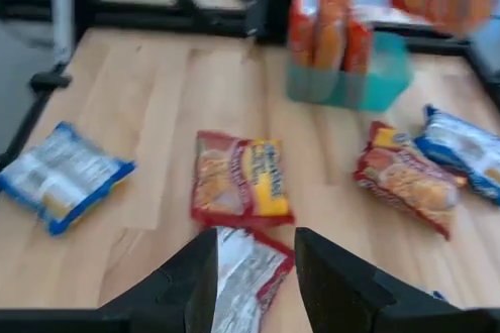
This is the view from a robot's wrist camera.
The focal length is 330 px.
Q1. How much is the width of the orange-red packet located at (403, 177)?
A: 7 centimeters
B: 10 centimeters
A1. A

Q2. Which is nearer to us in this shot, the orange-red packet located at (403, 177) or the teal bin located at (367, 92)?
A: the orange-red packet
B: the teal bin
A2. A

